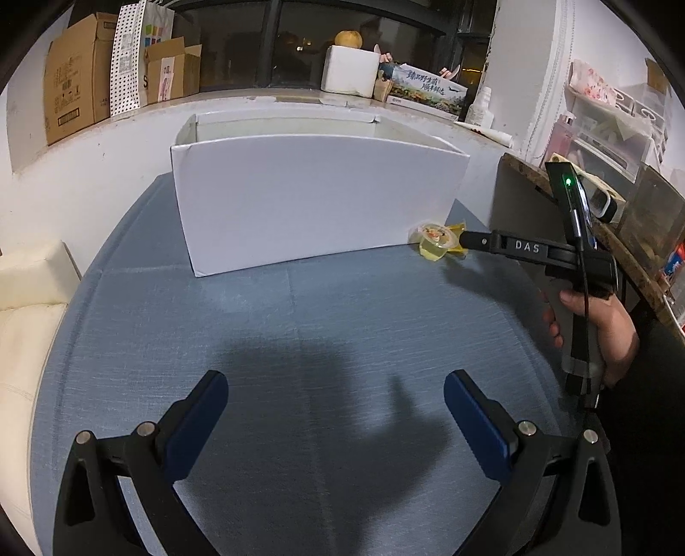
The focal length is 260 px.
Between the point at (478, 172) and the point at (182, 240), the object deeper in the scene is the point at (478, 172).
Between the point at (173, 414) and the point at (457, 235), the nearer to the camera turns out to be the point at (173, 414).
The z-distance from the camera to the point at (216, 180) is six inches.
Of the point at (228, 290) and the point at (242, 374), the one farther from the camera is the point at (228, 290).
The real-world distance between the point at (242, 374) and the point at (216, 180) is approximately five inches.
